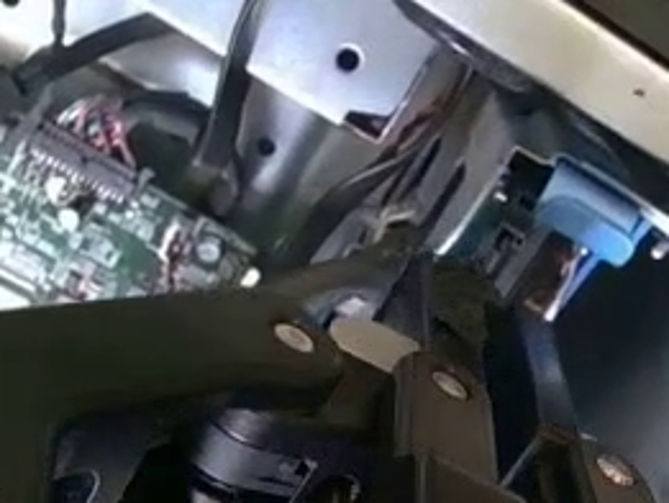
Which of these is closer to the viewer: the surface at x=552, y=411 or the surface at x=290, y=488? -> The surface at x=290, y=488
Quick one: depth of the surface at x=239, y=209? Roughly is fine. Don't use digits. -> Three hundred seventeen millimetres
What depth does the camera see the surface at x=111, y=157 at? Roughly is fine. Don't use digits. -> Three hundred one millimetres
